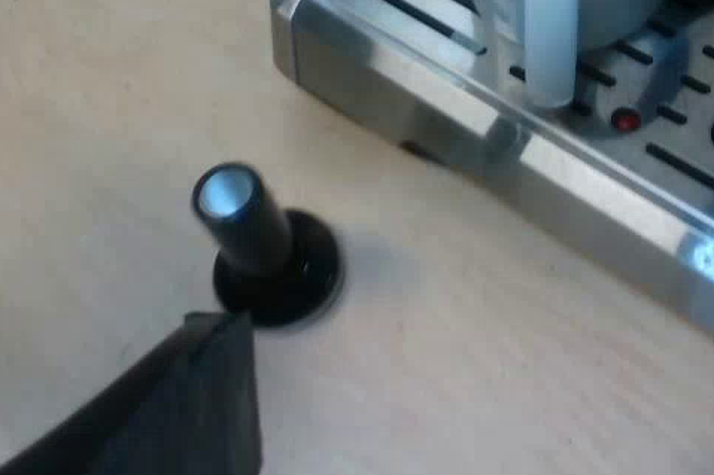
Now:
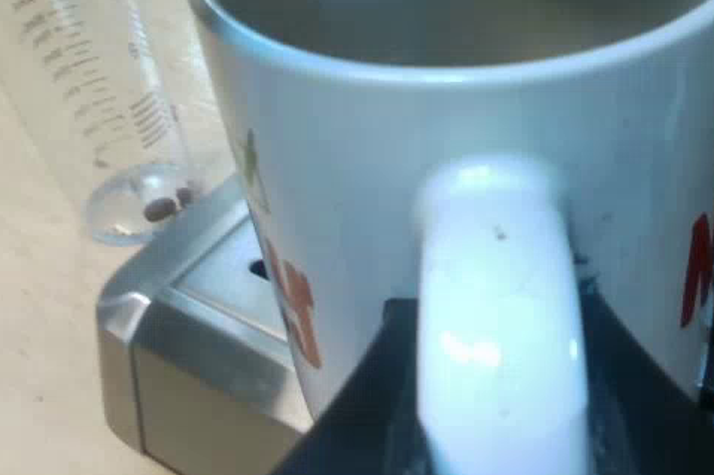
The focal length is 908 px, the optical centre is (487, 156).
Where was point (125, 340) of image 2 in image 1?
[289, 19]
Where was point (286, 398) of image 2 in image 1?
[376, 56]
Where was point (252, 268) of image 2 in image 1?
out of view
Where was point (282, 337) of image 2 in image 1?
[373, 23]
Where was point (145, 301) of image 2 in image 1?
out of view
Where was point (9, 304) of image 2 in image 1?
out of view
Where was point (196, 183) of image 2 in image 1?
out of view
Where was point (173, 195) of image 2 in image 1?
out of view
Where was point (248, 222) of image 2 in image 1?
out of view
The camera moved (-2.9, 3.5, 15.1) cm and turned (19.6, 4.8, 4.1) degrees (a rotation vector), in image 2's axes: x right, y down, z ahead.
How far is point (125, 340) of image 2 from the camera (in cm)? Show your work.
Same point in image 1: (289, 19)
Lens distortion: small
Corrected for the turn = (289, 19) rotated by (-19.6, -4.8, -4.1) degrees = (206, 351)
Shift in x = 206 - 125 = 81 px
Pixels from centre = 206 - 487 = -281 px
Depth = (focal length × move right - pixels from centre × move ahead) / shift = (908 × (-2.9) - (-281) × 15.1) / 81 = (-2633.2 - (-4243.1)) / 81 = 1609.9 / 81 = 19.9 cm
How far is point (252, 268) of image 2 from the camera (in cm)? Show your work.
Same point in image 1: out of view, so can't triangulate
Depth by eye ≈ 21.5 cm
